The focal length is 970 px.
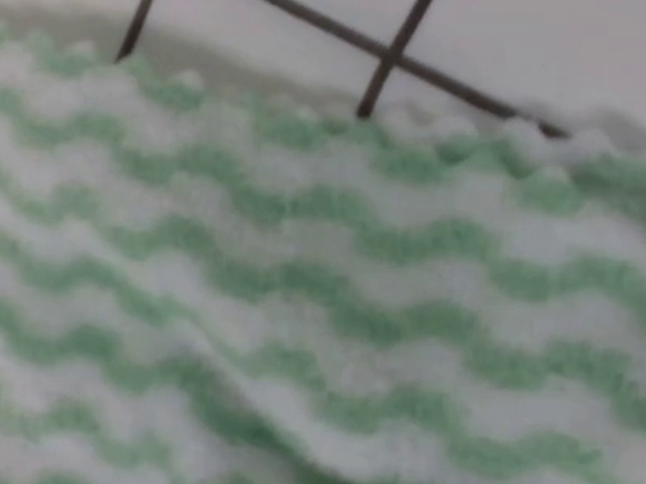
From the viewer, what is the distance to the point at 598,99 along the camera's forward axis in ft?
0.51

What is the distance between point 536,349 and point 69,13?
10.9 cm

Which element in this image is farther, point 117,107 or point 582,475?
point 117,107

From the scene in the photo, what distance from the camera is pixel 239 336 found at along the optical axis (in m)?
0.17

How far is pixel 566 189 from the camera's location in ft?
0.49

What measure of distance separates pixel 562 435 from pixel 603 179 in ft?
0.13

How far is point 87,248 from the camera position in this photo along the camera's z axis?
7.12 inches

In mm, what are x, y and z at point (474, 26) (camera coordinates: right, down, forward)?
(24, -35, 162)

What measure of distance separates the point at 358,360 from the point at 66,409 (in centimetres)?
5.9

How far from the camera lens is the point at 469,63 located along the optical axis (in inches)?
6.38

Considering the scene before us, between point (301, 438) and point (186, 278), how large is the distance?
35 millimetres

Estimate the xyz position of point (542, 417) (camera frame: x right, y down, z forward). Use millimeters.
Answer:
(33, 27, 146)

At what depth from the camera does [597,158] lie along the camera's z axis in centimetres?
15.1

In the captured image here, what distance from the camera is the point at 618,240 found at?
0.480 ft

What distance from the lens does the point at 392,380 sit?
156 millimetres

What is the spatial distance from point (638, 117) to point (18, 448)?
0.12m

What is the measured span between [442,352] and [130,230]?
0.06 meters

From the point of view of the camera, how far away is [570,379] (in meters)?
0.15

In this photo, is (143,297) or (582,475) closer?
(582,475)

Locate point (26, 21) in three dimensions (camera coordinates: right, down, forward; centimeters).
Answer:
(-5.8, -4.3, 19.3)
